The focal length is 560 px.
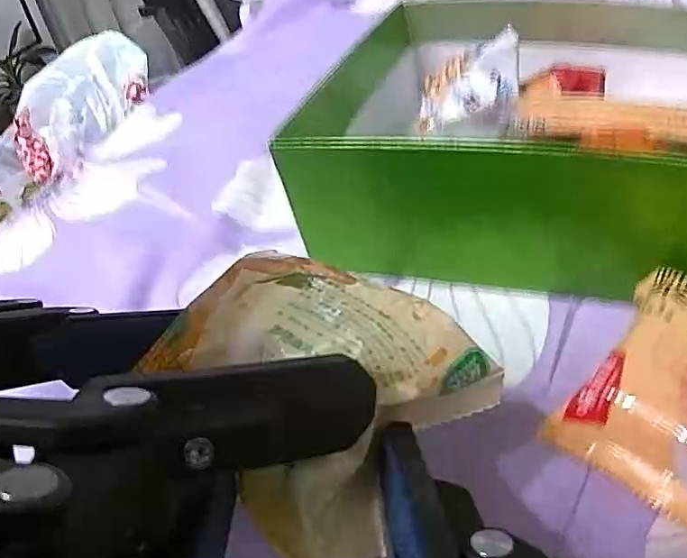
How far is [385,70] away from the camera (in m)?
0.329

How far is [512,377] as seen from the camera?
196 mm

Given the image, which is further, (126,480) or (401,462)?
(401,462)

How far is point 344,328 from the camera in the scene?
0.112m

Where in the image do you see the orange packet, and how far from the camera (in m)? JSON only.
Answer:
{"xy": [685, 404], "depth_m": 0.138}

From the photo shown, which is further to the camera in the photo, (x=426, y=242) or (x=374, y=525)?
(x=426, y=242)

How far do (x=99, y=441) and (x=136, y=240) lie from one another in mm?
270

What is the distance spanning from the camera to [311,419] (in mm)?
92

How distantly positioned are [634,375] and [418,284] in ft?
0.364

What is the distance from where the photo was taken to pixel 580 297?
0.215 m

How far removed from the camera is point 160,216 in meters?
0.325

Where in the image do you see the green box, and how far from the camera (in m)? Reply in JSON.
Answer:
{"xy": [581, 224], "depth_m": 0.190}

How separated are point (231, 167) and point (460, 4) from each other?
18.7 cm

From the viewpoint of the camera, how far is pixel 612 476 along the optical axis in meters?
0.155

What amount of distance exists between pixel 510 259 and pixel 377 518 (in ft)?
0.447

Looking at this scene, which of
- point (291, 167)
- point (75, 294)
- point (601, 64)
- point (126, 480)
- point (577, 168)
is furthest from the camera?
point (601, 64)

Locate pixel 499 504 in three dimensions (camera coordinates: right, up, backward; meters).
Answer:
(0.050, -0.070, -0.159)

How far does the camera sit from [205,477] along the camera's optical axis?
74 millimetres

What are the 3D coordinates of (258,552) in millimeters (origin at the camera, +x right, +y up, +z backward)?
(-26, -87, -160)
